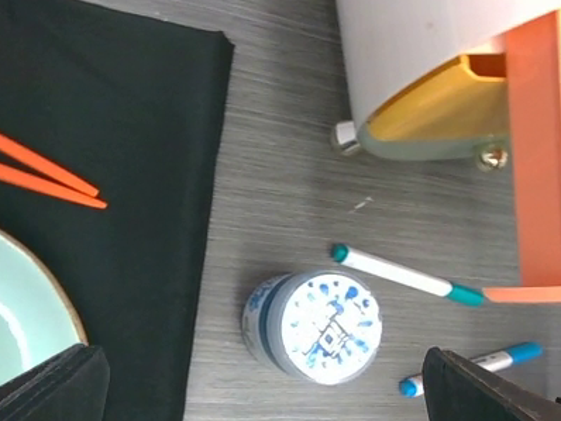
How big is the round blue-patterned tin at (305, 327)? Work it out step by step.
Physical size ≈ 8.4 cm
Opposite edges: (243, 327), (381, 327)
Size in pixels = 381 - 243 = 138 px
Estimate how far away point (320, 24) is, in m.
0.383
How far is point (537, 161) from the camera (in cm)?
20.2
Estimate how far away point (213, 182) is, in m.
0.347
